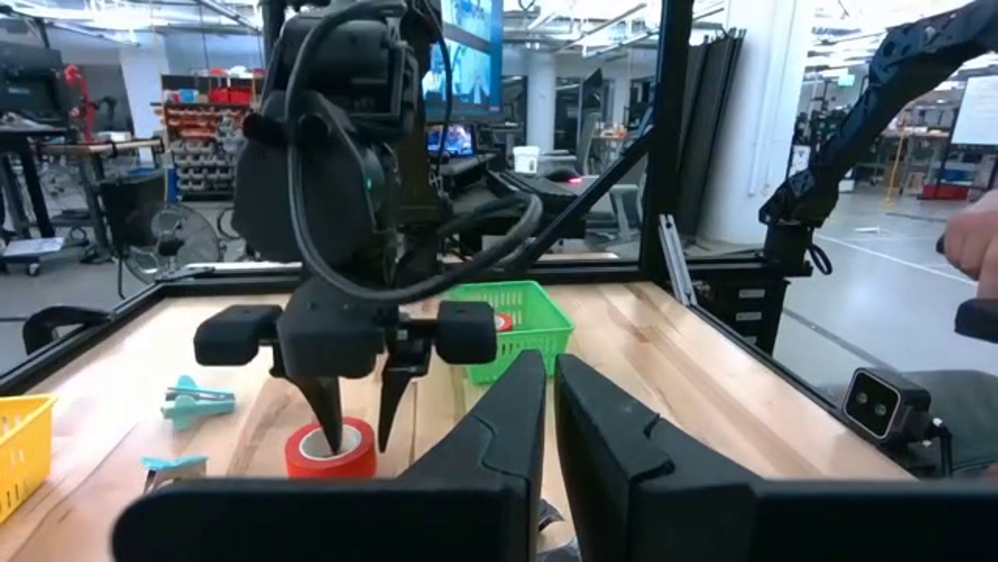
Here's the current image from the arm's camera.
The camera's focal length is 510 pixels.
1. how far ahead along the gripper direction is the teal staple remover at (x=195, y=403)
About 274 millimetres, forward only.
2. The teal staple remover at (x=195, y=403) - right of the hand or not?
No.
